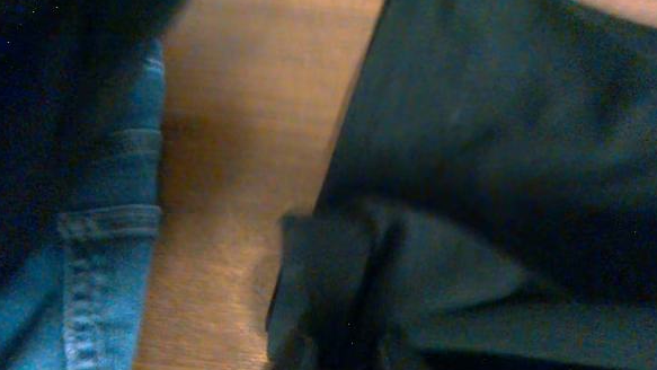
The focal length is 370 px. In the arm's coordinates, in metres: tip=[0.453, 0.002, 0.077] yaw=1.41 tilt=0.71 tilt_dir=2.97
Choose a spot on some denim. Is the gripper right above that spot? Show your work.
Denim: pixel (67, 308)
Spot straight below the gripper: (345, 314)
Gap right in the image ≈ -0.115 m
Gap up in the image ≈ 0.002 m
Image right, in the arm's axes = (cos(yaw), sin(yaw)) = (cos(1.41), sin(1.41)) = (0.160, 0.987)
Image up, in the arm's axes = (-sin(yaw), cos(yaw)) = (-0.987, 0.160)
Move = gap right × image right + gap up × image up = -0.115 × (0.160, 0.987) + 0.002 × (-0.987, 0.160) = (-0.020, -0.113) m
Target = tip + move = (0.453, 0.002) + (-0.020, -0.113) = (0.433, -0.111) m
Length of the move = √((-0.020)² + (-0.113)²) = 0.115 m
Lined up (within 0.02 m)? 0.115 ≥ 0.02, so no
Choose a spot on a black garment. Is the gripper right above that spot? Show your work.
Black garment: pixel (495, 279)
Spot straight below the gripper: (345, 314)
Gap right in the image ≈ 0.072 m
Gap up in the image ≈ 0.017 m
Image right, in the arm's axes = (cos(yaw), sin(yaw)) = (cos(1.41), sin(1.41)) = (0.160, 0.987)
Image up, in the arm's axes = (-sin(yaw), cos(yaw)) = (-0.987, 0.160)
Move = gap right × image right + gap up × image up = 0.072 × (0.160, 0.987) + 0.017 × (-0.987, 0.160) = (-0.005, 0.074) m
Target = tip + move = (0.453, 0.002) + (-0.005, 0.074) = (0.448, 0.076) m
Length of the move = √((-0.005)² + 0.074²) = 0.074 m
Lined up (within 0.02 m)? 0.074 ≥ 0.02, so no
